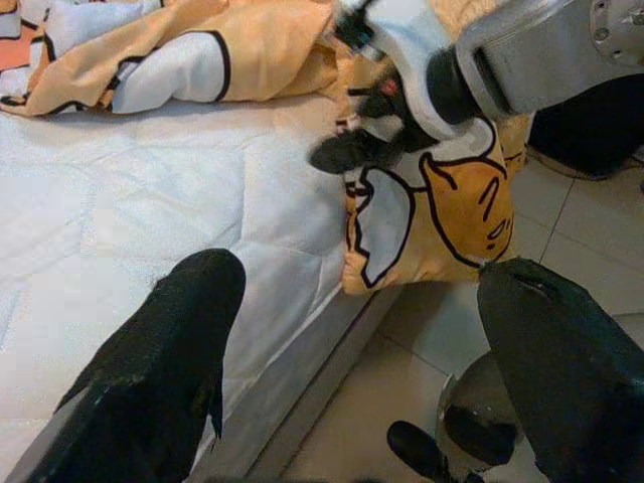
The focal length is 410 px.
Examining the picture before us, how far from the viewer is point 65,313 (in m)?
0.265

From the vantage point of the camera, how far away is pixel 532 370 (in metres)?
0.079

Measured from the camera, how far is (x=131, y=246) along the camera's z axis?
298 millimetres

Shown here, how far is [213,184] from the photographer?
340 millimetres

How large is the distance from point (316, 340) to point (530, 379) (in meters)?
0.396

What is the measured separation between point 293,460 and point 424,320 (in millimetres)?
402

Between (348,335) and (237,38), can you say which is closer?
(237,38)

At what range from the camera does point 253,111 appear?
38.7 centimetres

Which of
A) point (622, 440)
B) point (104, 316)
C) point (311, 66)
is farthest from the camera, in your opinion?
point (311, 66)

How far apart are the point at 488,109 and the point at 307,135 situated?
19.9 centimetres

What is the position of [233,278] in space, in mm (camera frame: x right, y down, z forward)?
(-21, 8, 93)

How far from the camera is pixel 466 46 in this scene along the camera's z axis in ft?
0.686

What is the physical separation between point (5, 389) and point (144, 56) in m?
0.265

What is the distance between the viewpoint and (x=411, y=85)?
231 mm

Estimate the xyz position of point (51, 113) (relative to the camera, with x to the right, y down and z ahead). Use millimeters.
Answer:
(-233, -110, 345)

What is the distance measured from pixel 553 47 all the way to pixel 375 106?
0.105 m

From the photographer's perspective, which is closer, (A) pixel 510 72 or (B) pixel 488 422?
(A) pixel 510 72

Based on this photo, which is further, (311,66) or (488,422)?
(488,422)

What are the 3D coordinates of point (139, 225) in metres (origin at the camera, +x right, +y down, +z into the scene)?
(-0.141, -0.013, 0.308)

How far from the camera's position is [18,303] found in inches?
10.36

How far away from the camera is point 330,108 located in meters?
0.409

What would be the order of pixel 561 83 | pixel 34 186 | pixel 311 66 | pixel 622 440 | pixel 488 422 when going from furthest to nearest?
pixel 488 422 → pixel 311 66 → pixel 34 186 → pixel 561 83 → pixel 622 440

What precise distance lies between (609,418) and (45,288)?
1.021 ft
